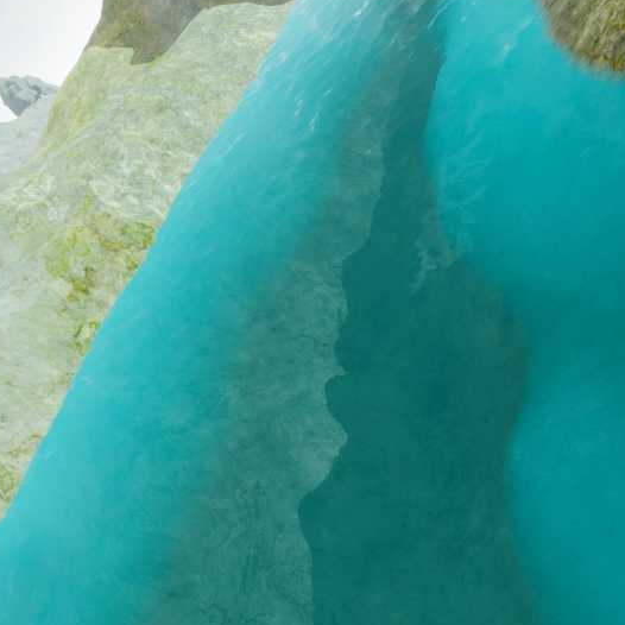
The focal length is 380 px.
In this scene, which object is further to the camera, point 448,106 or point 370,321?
point 370,321

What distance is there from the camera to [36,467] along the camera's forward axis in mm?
15152

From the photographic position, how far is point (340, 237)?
19257 millimetres

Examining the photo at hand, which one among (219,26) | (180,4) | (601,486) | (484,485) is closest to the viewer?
(601,486)

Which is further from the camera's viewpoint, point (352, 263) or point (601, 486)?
point (352, 263)

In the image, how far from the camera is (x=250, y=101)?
2185cm

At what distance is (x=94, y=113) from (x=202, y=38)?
1033cm

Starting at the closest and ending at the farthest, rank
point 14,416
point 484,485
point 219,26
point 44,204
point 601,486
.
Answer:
point 601,486
point 484,485
point 14,416
point 44,204
point 219,26

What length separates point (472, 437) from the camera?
46.5 feet

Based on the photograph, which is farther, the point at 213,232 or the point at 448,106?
the point at 213,232

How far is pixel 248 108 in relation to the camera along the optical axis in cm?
2175

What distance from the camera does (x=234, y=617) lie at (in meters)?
13.3

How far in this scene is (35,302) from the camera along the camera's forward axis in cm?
1747

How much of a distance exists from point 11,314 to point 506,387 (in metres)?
20.5

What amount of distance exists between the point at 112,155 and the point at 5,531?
732 inches

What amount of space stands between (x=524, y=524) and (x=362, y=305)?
12214 millimetres

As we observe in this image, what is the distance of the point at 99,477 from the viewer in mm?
14923

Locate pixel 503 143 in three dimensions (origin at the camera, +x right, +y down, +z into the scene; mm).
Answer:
(5202, -4646, 10643)

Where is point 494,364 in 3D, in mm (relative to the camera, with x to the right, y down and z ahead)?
(5793, 1644, 12454)

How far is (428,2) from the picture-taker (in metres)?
25.0

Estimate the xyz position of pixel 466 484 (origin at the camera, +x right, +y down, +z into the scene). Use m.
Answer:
(5.20, 5.83, 13.26)

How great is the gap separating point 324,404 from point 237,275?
25.4ft

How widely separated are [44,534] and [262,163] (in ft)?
63.4
